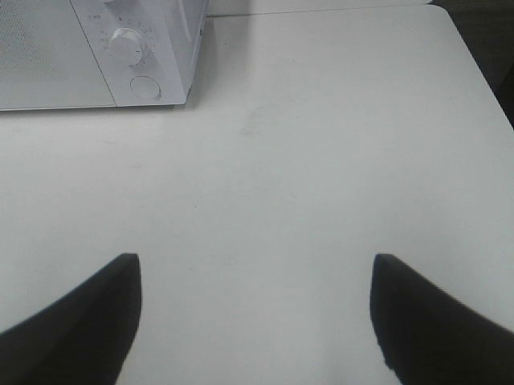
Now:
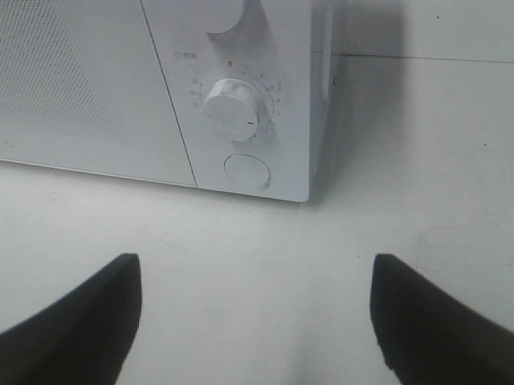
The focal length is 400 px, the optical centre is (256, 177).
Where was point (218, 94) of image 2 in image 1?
[116, 36]
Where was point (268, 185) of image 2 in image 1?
[160, 96]
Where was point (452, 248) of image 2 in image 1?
[269, 116]
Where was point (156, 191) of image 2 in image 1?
[89, 115]
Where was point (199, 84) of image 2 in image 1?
[105, 33]
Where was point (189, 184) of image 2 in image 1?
[111, 105]
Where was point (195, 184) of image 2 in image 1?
[115, 104]
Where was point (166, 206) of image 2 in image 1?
[98, 122]
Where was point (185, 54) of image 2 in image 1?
[94, 16]
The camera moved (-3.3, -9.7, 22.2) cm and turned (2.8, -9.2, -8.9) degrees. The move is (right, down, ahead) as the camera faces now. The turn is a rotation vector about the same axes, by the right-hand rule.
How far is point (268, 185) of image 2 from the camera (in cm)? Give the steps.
Same point in image 1: (160, 96)
Lens distortion: small
Corrected for the turn = (160, 96) rotated by (-2.8, 9.2, 8.9) degrees = (238, 109)
Shift in y = 109 - 185 = -76 px
Pixels from centre = 109 - 177 = -68 px
Depth = (focal length × move down - pixels from centre × move ahead) / shift = (400 × (-9.7) - (-68) × 22.2) / (-76) = (-3880 - (-1509.6)) / (-76) = -2370.4 / (-76) = 31.2 cm
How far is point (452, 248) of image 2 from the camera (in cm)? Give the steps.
Same point in image 1: (269, 116)
Lens distortion: small
Corrected for the turn = (269, 116) rotated by (-2.8, 9.2, 8.9) degrees = (342, 143)
Shift in x = 342 - 452 = -110 px
Pixels from centre = 342 - 256 = 86 px
Depth = (focal length × move right - pixels from centre × move ahead) / shift = (400 × (-3.3) - 86 × 22.2) / (-110) = (-1320 - 1909.2) / (-110) = -3229.2 / (-110) = 29.4 cm
